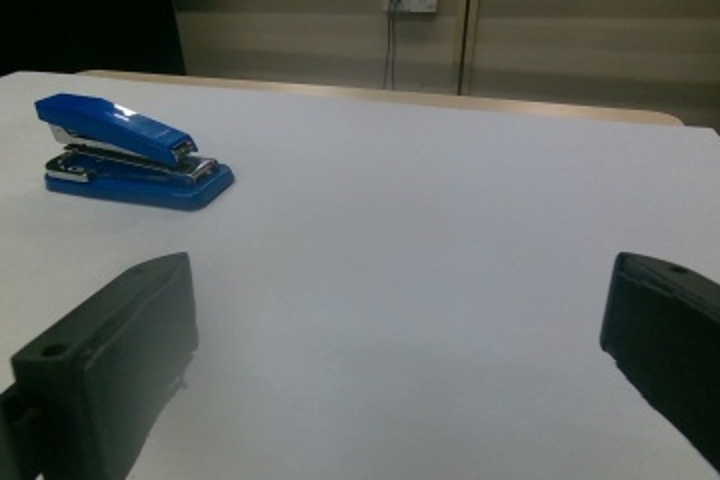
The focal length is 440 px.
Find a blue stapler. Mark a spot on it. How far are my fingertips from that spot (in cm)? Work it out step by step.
Where the fingertips would meet: pixel (391, 264), depth ≈ 11.2 cm
Blue stapler: pixel (127, 163), depth ≈ 28.9 cm
Ahead = object depth - fingertip depth = 28.9 - 11.2 = 17.7 cm
Right of the fingertips ≈ -16.3 cm
Down from the fingertips ≈ -5.8 cm
Distance = √(ahead² + right² + down²) = √(17.7² + (-16.3)² + (-5.8)²) = 24.8 cm
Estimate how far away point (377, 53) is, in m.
1.445
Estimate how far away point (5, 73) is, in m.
0.874
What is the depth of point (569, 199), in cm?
26.7
